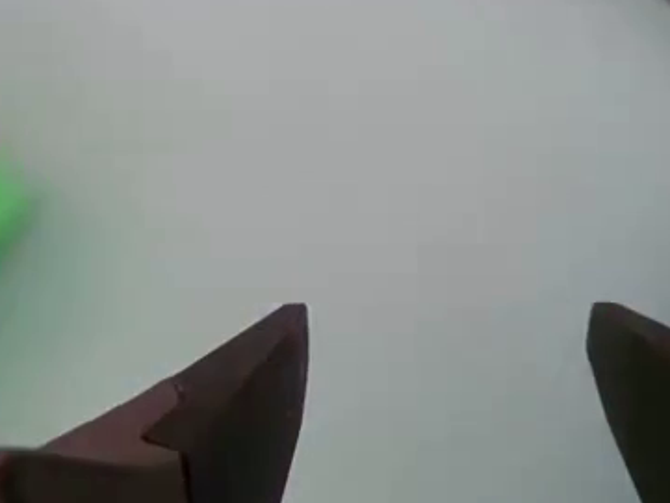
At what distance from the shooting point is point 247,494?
77 mm

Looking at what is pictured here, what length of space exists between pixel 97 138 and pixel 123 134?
0.044 feet

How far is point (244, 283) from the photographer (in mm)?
255

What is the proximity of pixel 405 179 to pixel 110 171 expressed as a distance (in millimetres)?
139

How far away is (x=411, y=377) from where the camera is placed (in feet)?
0.743

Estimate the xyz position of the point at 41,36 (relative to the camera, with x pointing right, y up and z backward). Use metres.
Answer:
(-0.150, 0.111, -0.317)

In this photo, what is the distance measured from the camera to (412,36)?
264 mm

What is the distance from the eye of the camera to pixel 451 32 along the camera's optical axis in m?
0.260

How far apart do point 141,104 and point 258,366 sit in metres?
0.243

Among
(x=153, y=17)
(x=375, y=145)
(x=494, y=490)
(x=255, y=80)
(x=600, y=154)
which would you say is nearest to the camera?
(x=494, y=490)

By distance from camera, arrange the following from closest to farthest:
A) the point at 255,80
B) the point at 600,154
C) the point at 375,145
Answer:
the point at 600,154
the point at 375,145
the point at 255,80

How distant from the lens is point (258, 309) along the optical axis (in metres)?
0.250

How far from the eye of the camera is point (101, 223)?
11.06 inches

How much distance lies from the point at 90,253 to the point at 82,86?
0.087 m

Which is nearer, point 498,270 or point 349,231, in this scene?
point 498,270

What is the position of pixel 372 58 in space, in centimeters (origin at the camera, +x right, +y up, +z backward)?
(1.7, 8.7, -26.7)

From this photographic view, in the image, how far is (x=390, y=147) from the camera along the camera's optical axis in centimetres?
25.3

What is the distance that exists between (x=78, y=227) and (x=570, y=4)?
24.2cm

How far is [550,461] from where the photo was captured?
20.6 cm

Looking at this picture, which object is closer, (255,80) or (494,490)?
(494,490)

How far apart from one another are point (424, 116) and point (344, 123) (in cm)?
3.5

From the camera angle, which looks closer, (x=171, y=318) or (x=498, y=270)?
(x=498, y=270)

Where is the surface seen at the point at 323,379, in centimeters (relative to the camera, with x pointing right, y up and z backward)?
(-0.4, -4.9, -23.5)
